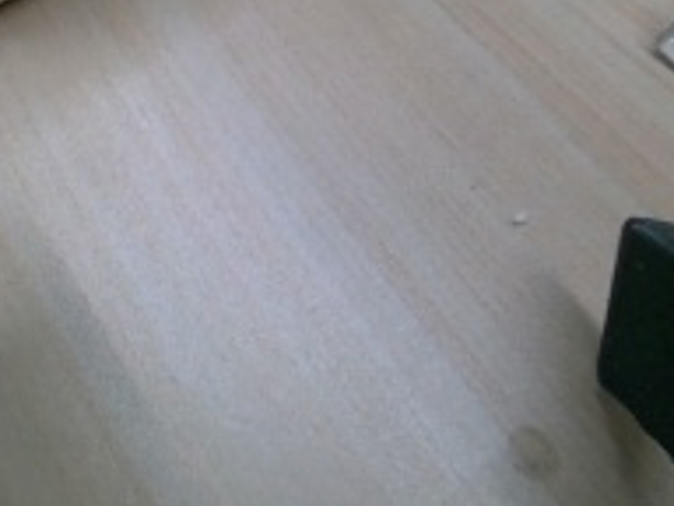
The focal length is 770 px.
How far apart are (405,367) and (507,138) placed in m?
0.041

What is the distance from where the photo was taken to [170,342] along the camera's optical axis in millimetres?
101

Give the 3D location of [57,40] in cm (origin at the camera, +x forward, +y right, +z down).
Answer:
(12.0, -4.6, -3.6)

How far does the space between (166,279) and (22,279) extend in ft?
0.066

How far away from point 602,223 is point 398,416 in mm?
43

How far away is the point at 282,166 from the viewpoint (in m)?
0.115

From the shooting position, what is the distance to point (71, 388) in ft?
0.316

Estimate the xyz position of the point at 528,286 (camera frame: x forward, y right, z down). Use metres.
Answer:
(0.112, 0.026, 0.004)

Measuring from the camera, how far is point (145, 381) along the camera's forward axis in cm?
9.8

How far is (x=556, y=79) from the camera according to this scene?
0.423ft

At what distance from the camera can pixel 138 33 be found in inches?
4.85

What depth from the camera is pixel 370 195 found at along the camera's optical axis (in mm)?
115

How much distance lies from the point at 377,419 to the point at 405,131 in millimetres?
45

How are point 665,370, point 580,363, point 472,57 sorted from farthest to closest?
point 472,57 > point 580,363 > point 665,370

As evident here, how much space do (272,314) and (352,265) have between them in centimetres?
1.4

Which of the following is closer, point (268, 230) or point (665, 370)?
point (665, 370)

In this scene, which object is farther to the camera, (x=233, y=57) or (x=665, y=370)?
(x=233, y=57)

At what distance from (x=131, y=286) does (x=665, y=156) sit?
0.272 ft

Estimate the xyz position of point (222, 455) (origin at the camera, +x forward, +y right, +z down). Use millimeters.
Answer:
(96, -14, 25)

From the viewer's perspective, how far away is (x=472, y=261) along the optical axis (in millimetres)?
112

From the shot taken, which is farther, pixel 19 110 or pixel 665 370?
pixel 19 110

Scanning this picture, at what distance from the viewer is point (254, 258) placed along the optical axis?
0.108 meters

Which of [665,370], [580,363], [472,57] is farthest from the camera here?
[472,57]
